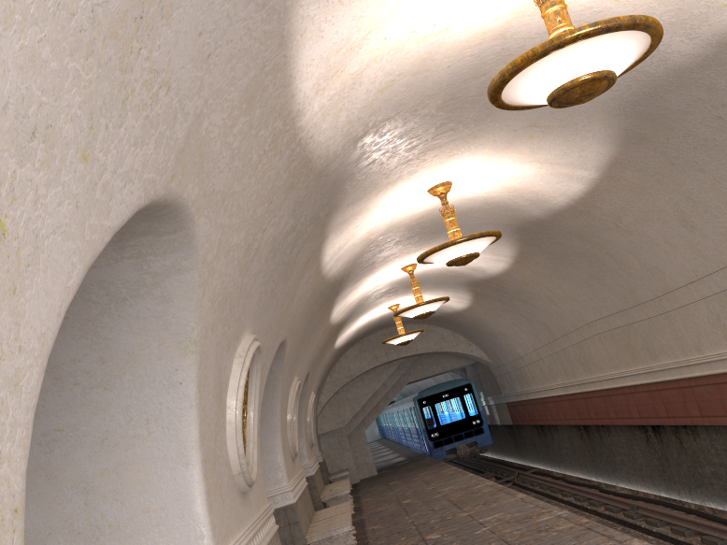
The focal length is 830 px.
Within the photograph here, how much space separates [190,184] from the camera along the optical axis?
3658mm

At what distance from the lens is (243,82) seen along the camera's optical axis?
3.71 metres

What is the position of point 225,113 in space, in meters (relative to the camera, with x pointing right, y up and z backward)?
(-0.61, 0.70, -3.71)

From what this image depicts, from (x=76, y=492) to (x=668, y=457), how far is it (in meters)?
10.6

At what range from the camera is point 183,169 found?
138 inches

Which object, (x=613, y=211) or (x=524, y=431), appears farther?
(x=524, y=431)

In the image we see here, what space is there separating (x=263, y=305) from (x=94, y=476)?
2.42m

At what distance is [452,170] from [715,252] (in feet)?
9.96

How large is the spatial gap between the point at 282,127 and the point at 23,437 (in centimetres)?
279

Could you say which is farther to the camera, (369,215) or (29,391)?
(369,215)

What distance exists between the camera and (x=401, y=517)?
1365 cm

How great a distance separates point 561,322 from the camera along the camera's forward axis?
15.5 meters

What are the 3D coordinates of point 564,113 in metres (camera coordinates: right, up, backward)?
(1.86, 1.47, -7.65)

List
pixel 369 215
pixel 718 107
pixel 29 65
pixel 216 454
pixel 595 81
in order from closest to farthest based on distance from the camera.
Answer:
pixel 29 65 → pixel 595 81 → pixel 216 454 → pixel 718 107 → pixel 369 215

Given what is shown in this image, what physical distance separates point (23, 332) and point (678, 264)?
8.99 metres

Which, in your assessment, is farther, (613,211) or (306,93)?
(613,211)

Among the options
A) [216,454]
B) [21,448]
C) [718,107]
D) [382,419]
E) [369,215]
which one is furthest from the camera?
[382,419]

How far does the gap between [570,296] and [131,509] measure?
10.4m

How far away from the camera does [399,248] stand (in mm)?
12303

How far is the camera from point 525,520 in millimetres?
9862

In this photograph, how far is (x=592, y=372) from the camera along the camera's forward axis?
15.2 meters

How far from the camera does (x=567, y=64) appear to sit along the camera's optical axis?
436 centimetres

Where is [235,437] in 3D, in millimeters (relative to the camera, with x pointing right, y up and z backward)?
(-919, -1179, -5944)
